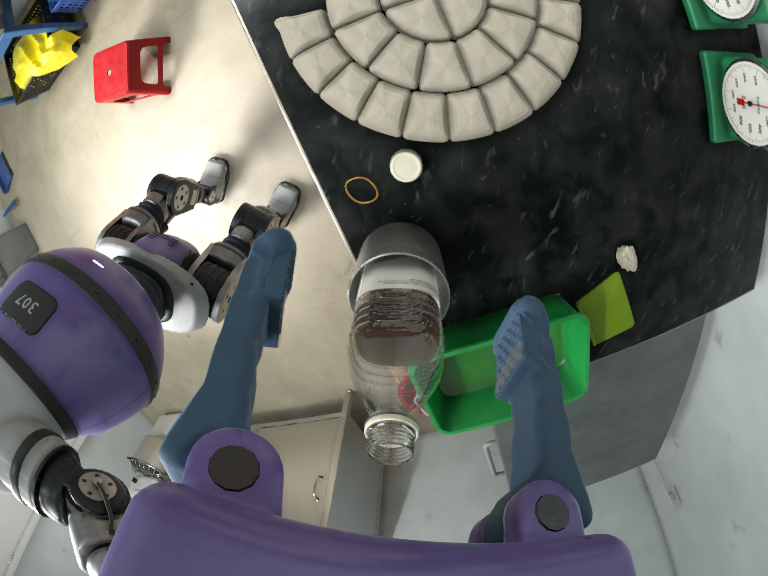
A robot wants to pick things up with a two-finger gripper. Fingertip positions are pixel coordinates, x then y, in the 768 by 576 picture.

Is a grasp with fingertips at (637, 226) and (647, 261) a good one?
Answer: No

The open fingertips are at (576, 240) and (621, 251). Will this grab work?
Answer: No

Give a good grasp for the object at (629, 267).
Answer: [[611, 264], [637, 249]]

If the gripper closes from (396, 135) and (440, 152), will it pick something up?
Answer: No

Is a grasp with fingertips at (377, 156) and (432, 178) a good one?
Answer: Yes

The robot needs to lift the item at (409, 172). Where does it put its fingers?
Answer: [[381, 164], [430, 165]]

